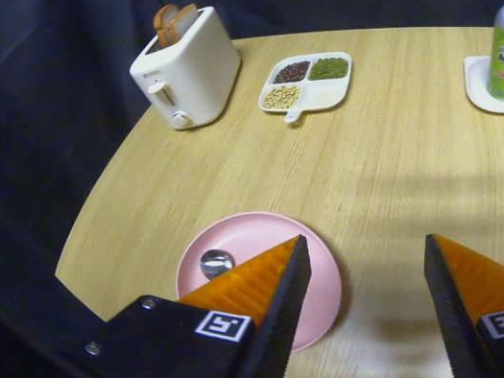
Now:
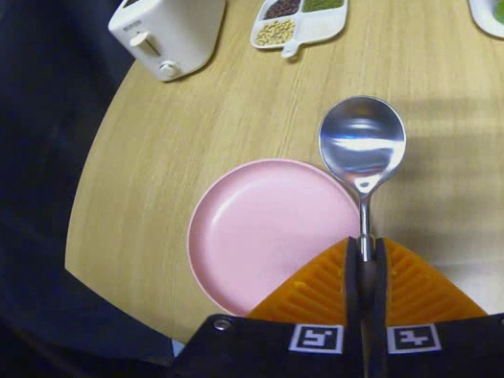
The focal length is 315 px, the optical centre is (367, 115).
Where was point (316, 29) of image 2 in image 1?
[319, 97]
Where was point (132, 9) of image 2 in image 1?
[153, 57]
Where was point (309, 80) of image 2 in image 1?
[308, 145]
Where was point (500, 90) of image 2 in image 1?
[485, 163]
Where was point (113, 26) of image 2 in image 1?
[134, 71]
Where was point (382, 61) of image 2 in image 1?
[376, 132]
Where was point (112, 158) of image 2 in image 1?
[118, 192]
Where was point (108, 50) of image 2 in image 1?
[127, 88]
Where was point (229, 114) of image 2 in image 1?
[231, 168]
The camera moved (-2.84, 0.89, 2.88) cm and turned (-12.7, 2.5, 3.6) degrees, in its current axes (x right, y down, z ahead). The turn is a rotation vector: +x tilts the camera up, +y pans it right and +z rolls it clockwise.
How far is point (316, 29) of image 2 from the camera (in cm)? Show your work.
Match in image 1: (319, 97)
Lens distortion: too large to triangulate
Depth by eye ≈ 46.8 cm
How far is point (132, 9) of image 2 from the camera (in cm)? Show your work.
Match in image 1: (153, 57)
Lens distortion: too large to triangulate
Depth by eye ≈ 35.4 cm
